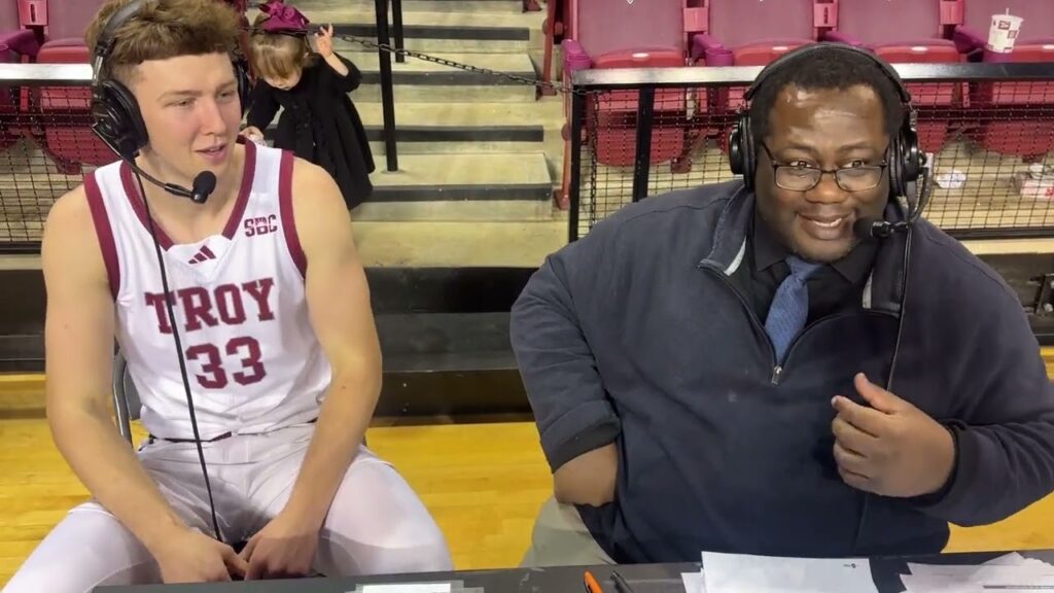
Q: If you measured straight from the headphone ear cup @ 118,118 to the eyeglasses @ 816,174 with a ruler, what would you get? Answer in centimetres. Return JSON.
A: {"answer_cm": 84.4}
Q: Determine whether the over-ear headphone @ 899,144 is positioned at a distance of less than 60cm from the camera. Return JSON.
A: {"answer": false}
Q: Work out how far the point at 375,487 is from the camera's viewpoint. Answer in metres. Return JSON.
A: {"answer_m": 1.638}
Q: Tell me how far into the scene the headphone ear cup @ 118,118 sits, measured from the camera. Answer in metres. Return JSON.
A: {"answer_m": 1.523}
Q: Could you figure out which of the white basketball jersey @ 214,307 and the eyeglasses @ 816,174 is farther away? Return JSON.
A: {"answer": "white basketball jersey"}
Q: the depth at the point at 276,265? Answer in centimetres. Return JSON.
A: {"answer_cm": 165.3}
